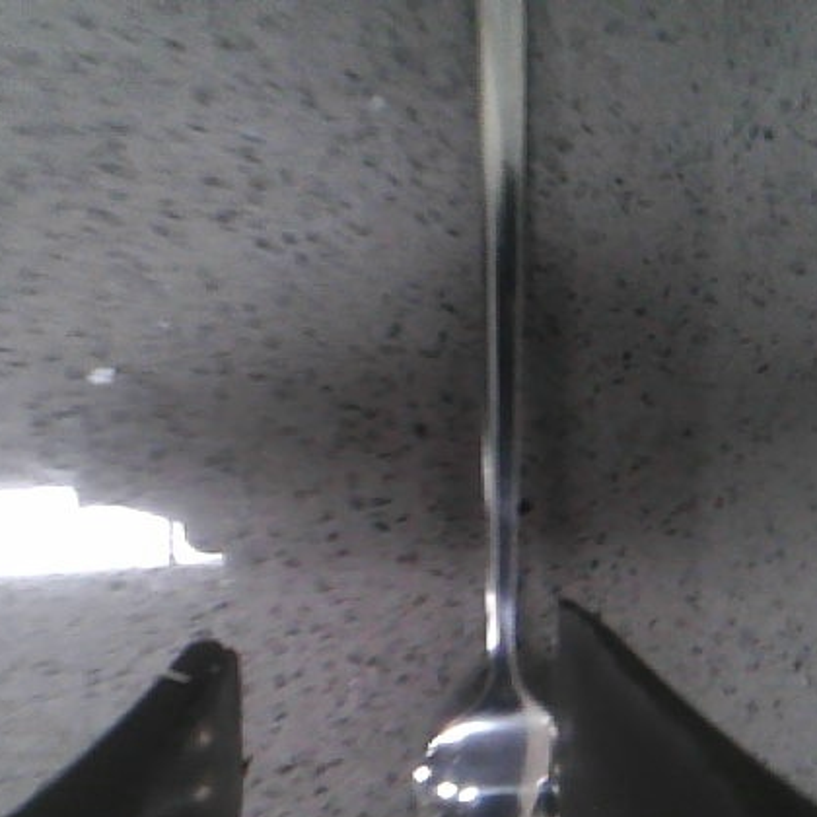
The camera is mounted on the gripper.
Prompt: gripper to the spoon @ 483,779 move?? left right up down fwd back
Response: right 1.7 cm, then down 6.7 cm, then forward 6.8 cm

